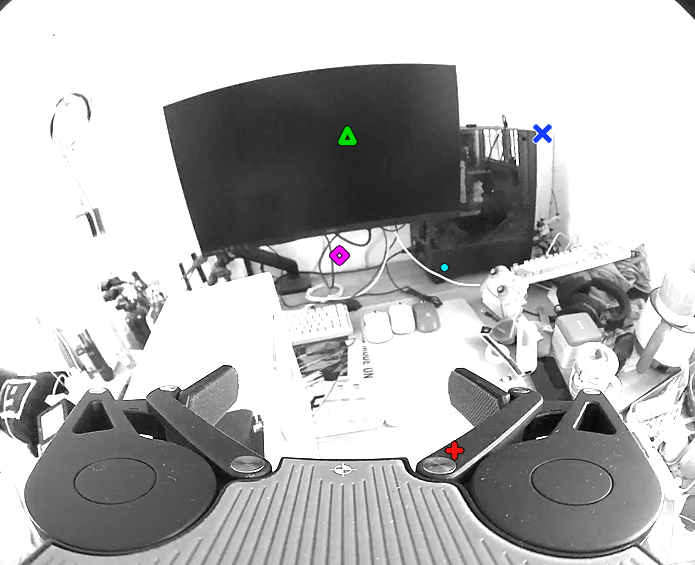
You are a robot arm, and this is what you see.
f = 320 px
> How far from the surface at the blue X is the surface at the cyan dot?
roughly 61.4 cm
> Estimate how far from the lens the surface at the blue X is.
roughly 85.9 cm
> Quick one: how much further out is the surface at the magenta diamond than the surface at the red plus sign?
roughly 93.5 cm
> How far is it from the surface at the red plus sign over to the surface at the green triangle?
roughly 59.5 cm
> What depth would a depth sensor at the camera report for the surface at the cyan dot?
roughly 86.4 cm
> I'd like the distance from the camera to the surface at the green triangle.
roughly 56.0 cm
